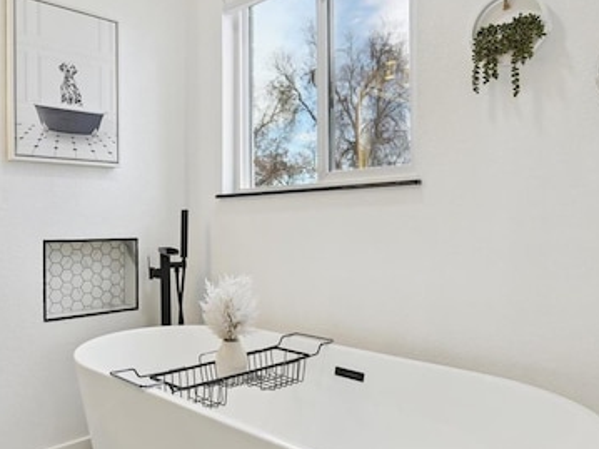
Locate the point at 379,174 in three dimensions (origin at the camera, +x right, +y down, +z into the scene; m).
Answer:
(0.32, -0.20, 2.38)

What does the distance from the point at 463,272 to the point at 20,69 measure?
6.33 ft

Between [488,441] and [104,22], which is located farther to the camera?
[104,22]

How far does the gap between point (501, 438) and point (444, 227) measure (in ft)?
2.33

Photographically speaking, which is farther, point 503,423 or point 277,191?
point 277,191

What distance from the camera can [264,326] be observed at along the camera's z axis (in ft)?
8.76

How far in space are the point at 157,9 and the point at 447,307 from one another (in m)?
2.05

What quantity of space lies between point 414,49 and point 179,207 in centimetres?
144

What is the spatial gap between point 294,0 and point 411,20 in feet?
2.35

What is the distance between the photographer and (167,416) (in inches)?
59.8

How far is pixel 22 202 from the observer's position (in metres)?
2.28

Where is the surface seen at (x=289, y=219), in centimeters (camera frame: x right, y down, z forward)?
(-5, -2, 258)

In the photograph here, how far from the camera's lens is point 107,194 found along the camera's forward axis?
262cm

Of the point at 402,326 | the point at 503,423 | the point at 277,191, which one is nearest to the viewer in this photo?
the point at 503,423

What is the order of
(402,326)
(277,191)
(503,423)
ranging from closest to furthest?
(503,423) < (402,326) < (277,191)

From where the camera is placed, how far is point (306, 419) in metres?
2.13

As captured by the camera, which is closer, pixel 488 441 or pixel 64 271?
pixel 488 441

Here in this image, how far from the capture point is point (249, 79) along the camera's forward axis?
9.62 feet

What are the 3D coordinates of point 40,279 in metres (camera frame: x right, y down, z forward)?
(-1.15, 0.25, 2.35)

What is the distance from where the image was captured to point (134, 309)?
2.78 meters

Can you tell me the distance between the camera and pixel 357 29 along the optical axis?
2.52 metres

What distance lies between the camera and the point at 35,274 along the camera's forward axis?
7.66ft

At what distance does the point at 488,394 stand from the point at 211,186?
1.67 metres
